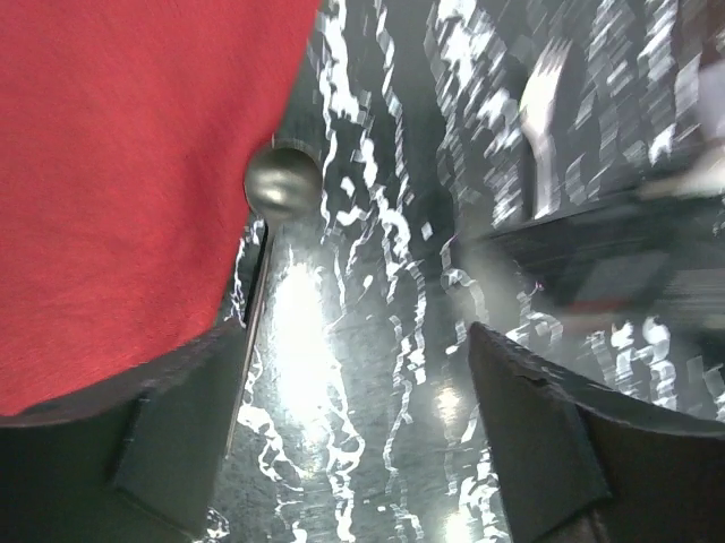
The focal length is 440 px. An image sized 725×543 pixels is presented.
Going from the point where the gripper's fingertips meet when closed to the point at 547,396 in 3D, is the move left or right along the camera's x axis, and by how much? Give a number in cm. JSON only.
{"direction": "right", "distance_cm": 3.9}

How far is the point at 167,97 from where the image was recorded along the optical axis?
25.9cm

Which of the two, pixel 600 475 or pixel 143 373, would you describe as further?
pixel 143 373

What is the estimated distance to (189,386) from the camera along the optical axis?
96 mm

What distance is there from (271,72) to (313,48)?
3.5 centimetres

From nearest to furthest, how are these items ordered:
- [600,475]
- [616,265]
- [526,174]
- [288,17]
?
[600,475] < [616,265] < [288,17] < [526,174]

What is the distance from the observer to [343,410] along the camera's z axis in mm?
318

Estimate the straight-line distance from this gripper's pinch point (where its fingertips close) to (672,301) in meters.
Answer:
0.16

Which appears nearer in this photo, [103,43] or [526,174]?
[103,43]

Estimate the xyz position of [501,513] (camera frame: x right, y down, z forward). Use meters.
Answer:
(0.118, 0.205, 0.378)

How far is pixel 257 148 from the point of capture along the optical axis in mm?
276

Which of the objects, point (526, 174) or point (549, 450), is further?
point (526, 174)

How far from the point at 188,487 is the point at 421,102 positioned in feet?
0.97

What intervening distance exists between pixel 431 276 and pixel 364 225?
0.216 feet

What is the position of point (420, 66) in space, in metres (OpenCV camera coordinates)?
(0.041, -0.152, 0.319)

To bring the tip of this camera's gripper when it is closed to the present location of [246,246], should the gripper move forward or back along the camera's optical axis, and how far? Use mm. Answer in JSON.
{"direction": "forward", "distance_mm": 135}

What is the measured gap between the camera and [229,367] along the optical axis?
0.13 m

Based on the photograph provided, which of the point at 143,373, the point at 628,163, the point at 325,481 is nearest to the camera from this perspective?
the point at 143,373

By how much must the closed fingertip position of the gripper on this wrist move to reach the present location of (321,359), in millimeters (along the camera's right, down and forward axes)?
(-28, 39, 159)

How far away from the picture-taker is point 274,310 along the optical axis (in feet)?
0.97

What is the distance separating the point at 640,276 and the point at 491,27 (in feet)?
0.75

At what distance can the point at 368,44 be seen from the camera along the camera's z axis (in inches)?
11.94

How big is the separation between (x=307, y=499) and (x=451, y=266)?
0.20 meters

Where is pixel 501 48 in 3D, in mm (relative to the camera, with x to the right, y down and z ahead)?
(107, -178, 342)

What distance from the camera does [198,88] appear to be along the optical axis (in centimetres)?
26.5

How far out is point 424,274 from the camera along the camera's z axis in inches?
13.09

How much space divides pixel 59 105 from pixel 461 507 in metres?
0.40
